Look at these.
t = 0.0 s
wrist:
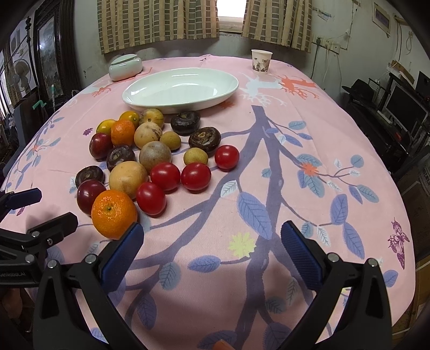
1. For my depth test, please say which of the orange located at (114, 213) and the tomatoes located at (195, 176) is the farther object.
tomatoes
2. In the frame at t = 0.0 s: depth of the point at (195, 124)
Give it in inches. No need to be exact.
9
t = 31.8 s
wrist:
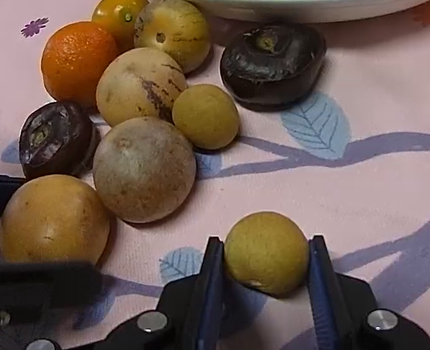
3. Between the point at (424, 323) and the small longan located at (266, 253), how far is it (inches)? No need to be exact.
2
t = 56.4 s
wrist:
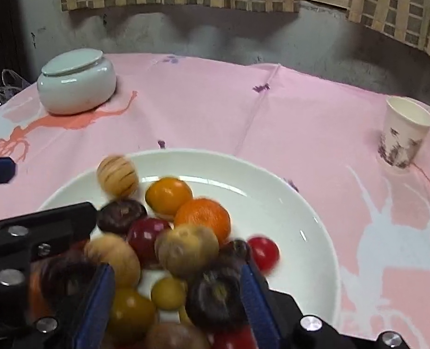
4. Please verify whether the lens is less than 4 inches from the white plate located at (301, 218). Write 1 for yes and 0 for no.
0
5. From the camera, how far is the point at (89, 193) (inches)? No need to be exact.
10
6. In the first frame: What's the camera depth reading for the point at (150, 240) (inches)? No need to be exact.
5
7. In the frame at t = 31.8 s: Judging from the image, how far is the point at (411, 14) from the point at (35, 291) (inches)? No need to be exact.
9
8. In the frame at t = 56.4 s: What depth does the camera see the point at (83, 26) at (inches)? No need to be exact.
42
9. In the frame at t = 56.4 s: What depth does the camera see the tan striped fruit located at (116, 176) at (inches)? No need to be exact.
9
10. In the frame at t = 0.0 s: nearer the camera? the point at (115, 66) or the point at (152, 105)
point at (152, 105)
